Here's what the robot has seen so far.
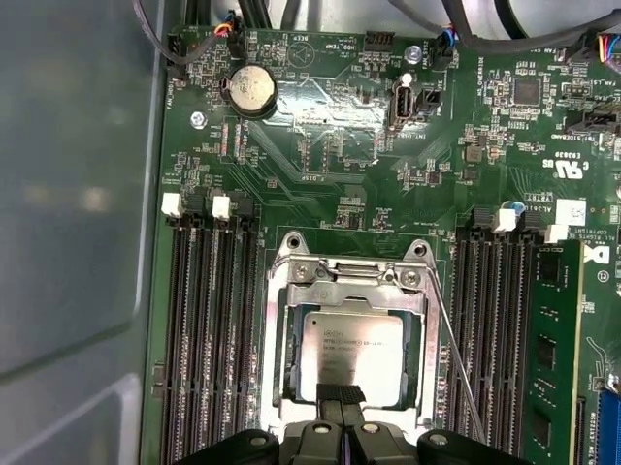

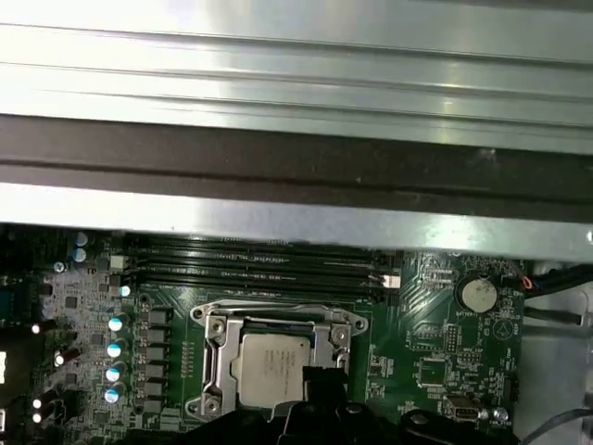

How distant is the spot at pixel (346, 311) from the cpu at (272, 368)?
Around 2.1 inches
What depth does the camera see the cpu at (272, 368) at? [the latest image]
Around 8.1 inches
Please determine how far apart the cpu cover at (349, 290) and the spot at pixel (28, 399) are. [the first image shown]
Around 4.5 inches
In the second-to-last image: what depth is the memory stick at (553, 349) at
Around 5.8 inches
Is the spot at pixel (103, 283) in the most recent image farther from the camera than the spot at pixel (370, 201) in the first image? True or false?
True
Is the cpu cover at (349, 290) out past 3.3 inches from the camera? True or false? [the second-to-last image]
True
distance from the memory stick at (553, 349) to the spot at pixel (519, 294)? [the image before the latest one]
Around 1.0 inches
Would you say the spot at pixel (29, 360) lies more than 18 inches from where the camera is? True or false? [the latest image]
False
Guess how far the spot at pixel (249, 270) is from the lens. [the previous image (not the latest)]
Around 6.7 inches
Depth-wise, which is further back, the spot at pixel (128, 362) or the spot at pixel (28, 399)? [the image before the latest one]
The spot at pixel (128, 362)
